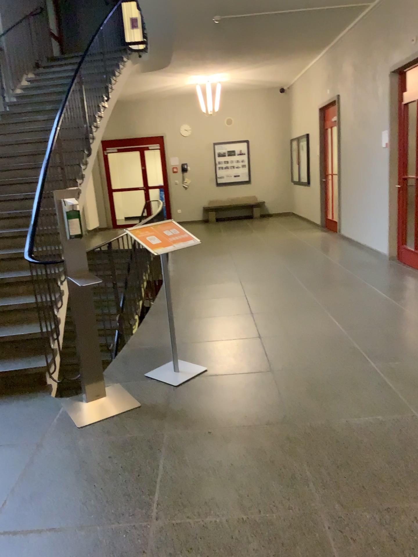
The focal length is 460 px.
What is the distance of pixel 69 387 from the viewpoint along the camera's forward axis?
3.16m

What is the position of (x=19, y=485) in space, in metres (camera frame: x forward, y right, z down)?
(2.20, -0.89, 1.01)

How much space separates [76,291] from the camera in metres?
2.73

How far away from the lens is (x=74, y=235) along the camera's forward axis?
9.13 ft

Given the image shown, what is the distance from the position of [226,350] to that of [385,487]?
5.88 ft

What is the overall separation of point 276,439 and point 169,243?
1.36 m

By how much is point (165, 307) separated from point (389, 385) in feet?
8.34

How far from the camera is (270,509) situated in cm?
192

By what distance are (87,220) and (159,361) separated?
1.31 meters

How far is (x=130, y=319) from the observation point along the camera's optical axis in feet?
13.4

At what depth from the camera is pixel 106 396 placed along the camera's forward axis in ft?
9.84

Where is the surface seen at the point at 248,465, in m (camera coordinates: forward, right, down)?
(2.20, 0.19, 0.92)

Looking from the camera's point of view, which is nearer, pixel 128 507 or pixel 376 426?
pixel 128 507

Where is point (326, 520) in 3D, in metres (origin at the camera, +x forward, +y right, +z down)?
(1.84, 0.47, 0.98)

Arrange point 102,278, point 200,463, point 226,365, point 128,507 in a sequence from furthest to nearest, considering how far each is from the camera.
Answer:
1. point 102,278
2. point 226,365
3. point 200,463
4. point 128,507

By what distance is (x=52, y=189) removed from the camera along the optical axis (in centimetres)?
386

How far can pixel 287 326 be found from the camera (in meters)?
4.09

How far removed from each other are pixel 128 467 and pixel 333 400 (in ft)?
4.10

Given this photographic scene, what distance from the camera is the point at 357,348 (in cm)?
349

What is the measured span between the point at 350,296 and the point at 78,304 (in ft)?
9.85

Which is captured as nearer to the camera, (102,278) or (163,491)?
(163,491)

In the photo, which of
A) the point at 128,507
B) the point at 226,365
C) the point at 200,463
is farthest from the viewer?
the point at 226,365
